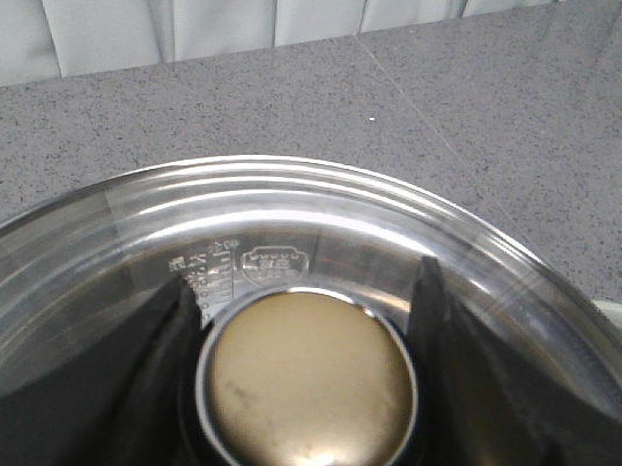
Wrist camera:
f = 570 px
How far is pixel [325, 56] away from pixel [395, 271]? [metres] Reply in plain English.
0.367 meters
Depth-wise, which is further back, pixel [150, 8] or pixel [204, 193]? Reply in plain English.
Pixel [150, 8] is the farther one.
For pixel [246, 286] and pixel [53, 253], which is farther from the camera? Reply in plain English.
The farther one is pixel [246, 286].
